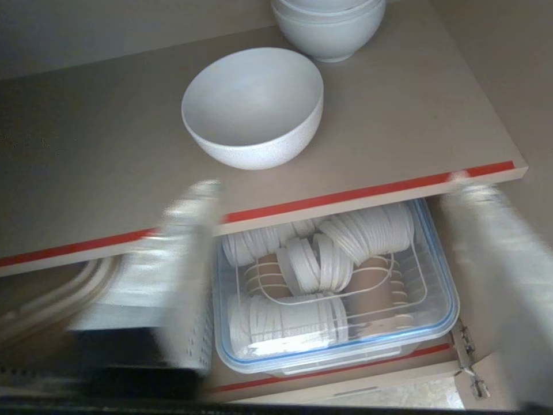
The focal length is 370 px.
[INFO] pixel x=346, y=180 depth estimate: 31.5 cm
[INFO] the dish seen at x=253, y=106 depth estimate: 34.9 cm
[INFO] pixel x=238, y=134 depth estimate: 33.8 cm
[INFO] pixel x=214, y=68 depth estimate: 33.7 cm
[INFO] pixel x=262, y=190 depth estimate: 32.7 cm
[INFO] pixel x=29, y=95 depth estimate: 47.5 cm
